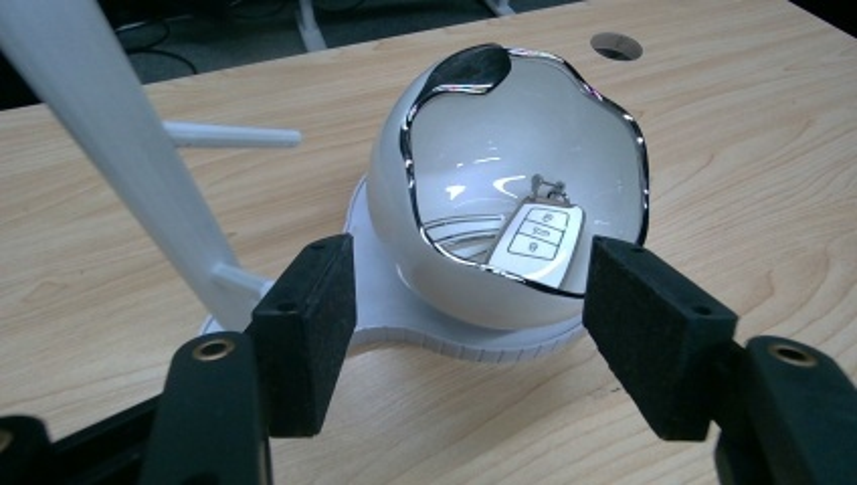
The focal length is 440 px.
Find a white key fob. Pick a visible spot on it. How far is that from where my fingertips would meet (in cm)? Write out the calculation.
Where the fingertips would meet: pixel (466, 271), depth ≈ 11.4 cm
White key fob: pixel (540, 235), depth ≈ 22.3 cm
Forward = object depth − fingertip depth = 22.3 − 11.4 = 10.9 cm
Right of the fingertips ≈ 4.7 cm
Down from the fingertips ≈ -1.1 cm
Distance = √(forward² + right² + down²) = √(10.9² + 4.7² + (-1.1)²) = 11.9 cm
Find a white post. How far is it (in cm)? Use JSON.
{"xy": [61, 47], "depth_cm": 9.3}
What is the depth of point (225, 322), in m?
0.18
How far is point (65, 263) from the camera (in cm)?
25.4
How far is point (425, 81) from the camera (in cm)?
18.0
